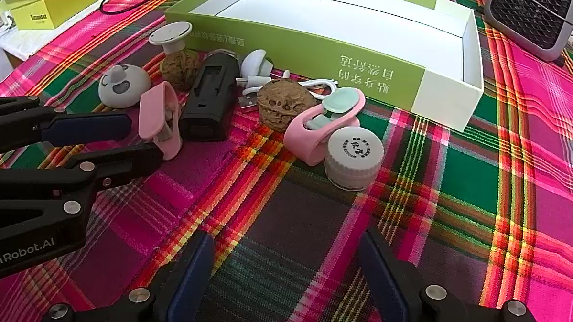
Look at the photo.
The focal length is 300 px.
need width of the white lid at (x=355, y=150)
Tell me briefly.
25 millimeters wide.
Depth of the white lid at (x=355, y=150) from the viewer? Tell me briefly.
Looks like 133 millimeters.
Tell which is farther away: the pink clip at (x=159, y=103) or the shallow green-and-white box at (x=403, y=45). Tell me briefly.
the shallow green-and-white box
